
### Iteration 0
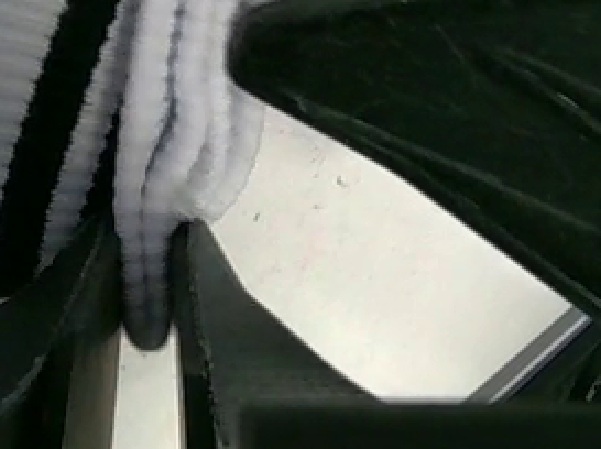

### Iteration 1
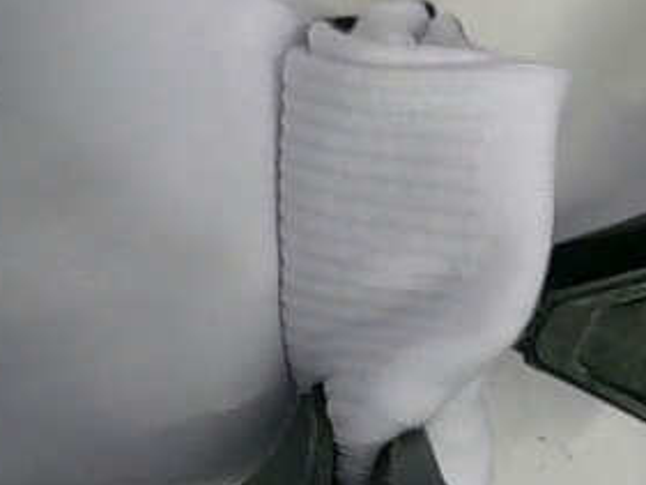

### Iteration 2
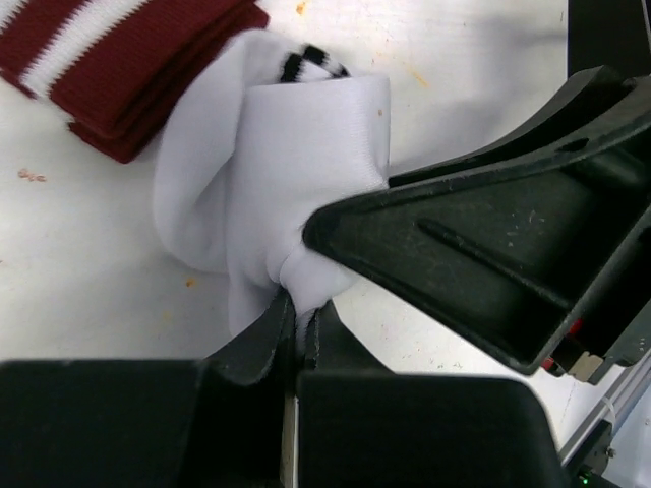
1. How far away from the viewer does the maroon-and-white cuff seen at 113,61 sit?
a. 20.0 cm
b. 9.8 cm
b
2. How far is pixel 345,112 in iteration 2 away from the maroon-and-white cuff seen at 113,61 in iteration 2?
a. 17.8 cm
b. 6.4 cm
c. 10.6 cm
b
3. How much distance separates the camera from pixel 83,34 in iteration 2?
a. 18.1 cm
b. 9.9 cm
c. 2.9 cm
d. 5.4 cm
b
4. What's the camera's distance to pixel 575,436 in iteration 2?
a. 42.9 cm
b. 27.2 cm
a
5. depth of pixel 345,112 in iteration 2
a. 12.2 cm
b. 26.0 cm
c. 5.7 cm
a
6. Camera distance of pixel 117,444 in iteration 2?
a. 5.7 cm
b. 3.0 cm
b
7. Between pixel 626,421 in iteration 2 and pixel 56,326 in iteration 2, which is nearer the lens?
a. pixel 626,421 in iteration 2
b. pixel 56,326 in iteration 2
b
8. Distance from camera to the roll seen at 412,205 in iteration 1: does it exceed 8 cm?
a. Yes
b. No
a
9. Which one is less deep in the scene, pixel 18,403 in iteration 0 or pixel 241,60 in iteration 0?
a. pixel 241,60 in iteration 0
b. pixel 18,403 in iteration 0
b
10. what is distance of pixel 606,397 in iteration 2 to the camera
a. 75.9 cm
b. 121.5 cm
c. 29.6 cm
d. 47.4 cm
d
